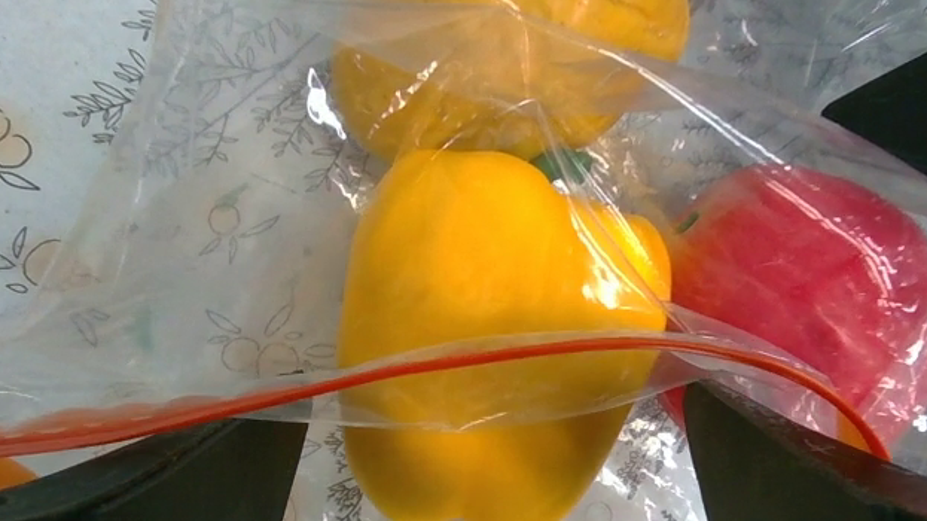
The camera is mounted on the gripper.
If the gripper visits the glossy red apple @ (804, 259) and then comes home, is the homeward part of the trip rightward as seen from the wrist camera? no
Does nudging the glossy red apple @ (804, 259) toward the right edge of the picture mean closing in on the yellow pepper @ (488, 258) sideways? no
